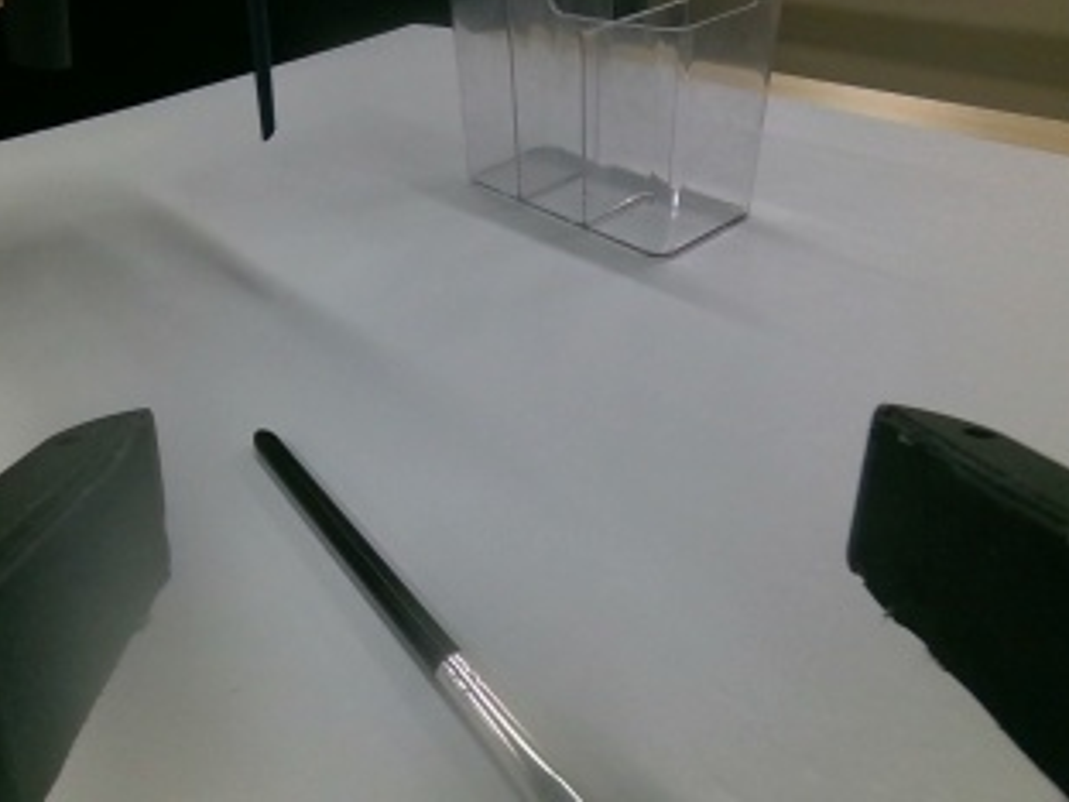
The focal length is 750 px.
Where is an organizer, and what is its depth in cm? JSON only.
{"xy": [611, 66], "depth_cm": 26.5}
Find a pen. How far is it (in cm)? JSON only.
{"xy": [399, 604], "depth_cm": 17.4}
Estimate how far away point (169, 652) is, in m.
0.177
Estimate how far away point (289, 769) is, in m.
0.151
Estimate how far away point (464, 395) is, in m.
0.240
